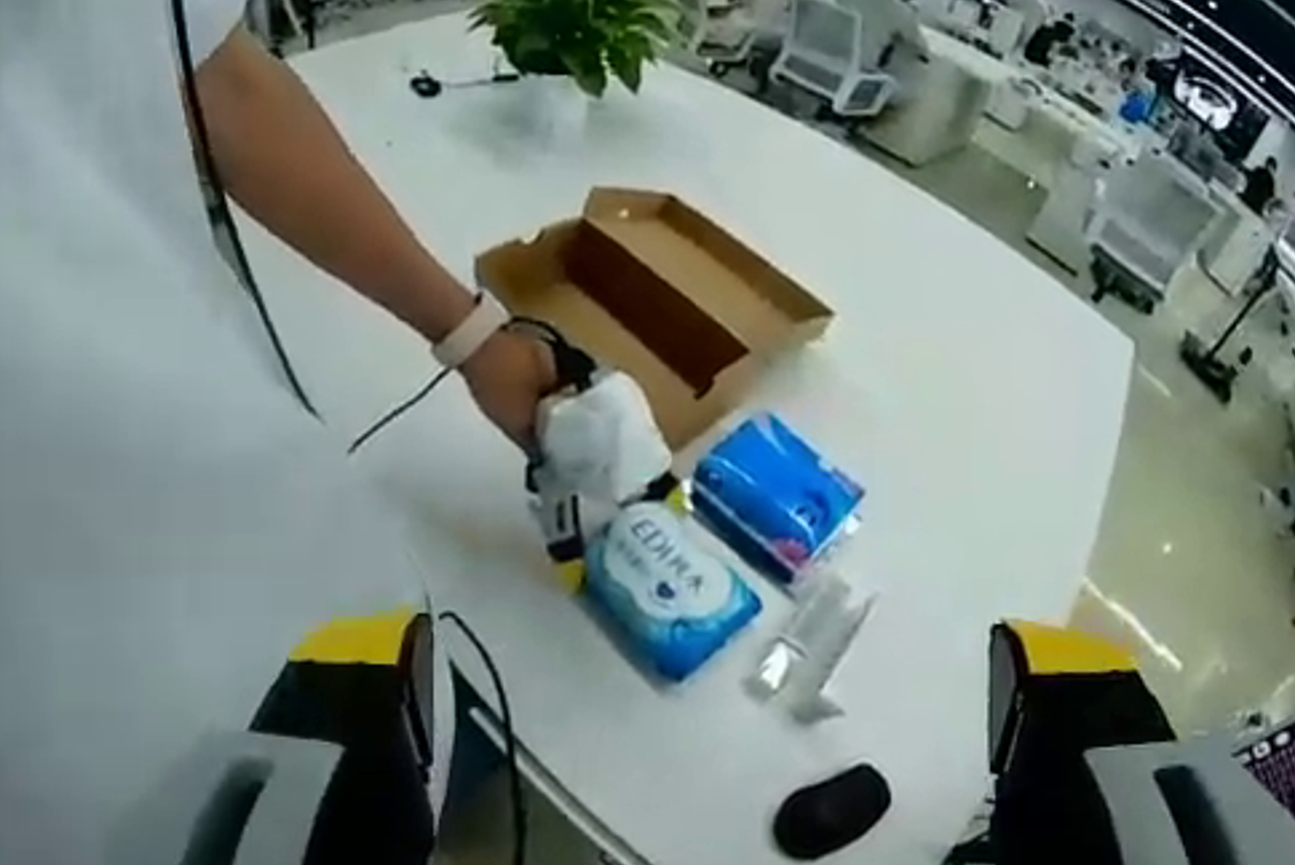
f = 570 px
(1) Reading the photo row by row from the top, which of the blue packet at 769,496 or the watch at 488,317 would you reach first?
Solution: the watch
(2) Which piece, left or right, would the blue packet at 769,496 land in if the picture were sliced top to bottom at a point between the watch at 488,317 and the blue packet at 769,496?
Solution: right
